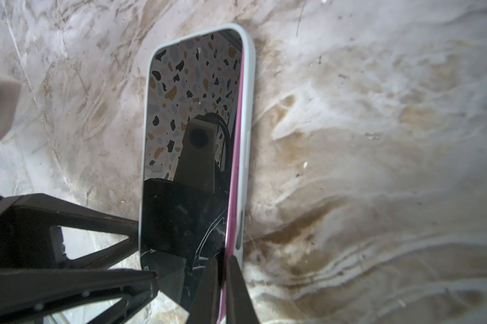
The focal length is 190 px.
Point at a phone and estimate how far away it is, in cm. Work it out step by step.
Location: (202, 68)
Edges: (185, 308), (203, 30)
Span in pixels = √((203 − 185)² + (308 − 30)²) = 279 px
Actual span ≈ 15.6 cm
Distance = focal length × actual span ÷ span in pixels = 190 × 15.6 ÷ 279 = 10.6 cm
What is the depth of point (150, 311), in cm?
14.8
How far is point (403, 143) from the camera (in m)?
0.072
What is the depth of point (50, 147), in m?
0.224
